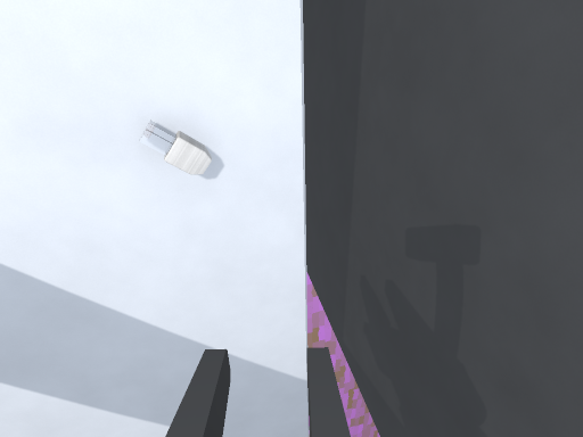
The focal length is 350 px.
In this wrist-cam shot, is the plug right of the fingers?
A) Yes
B) No
Answer: B
What's the along-axis gap between the gripper tips and point (360, 1)?
A) 11.7 in
B) 36.7 in
C) 20.8 in
Answer: A
Is point (218, 147) on the gripper's right or left side?
A) left
B) right
Answer: A
Approach-axis distance from fingertips to the plug, please.
A) 4.2 in
B) 2.8 in
C) 6.2 in
Answer: A
Compute the distance along the gripper's forward axis from the finger tips to point (405, 425).
A) 3.5 in
B) 2.1 in
C) 1.3 in
D) 5.8 in
Answer: D
Please report the left/right offset of point (360, 1) from the gripper.
A) left by 2.8 in
B) right by 2.8 in
Answer: B
